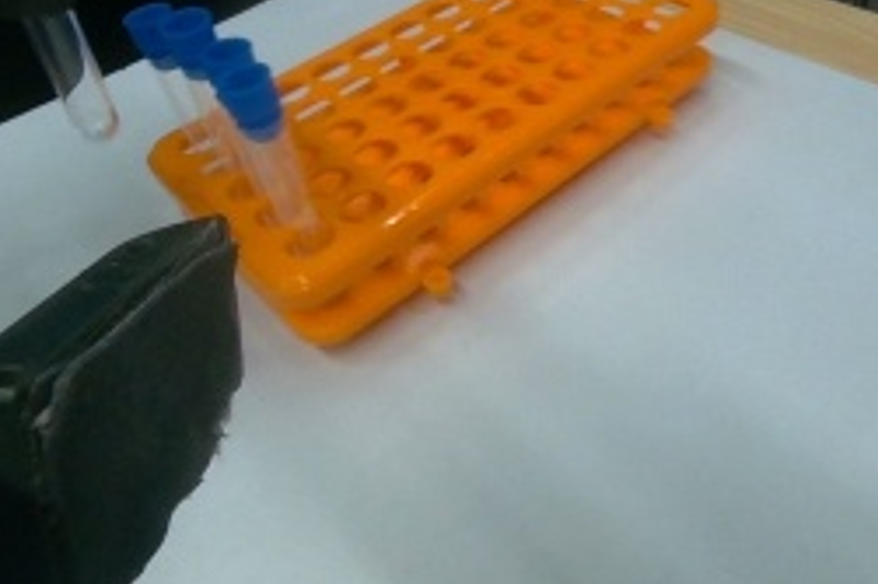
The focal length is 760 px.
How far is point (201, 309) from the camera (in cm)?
8.0
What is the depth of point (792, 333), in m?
0.272
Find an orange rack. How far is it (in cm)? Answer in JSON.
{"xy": [463, 106], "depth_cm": 32.7}
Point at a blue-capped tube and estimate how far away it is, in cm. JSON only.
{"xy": [243, 78], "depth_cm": 22.2}
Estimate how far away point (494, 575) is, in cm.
22.3
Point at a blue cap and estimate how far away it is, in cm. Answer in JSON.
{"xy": [145, 19], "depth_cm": 26.2}
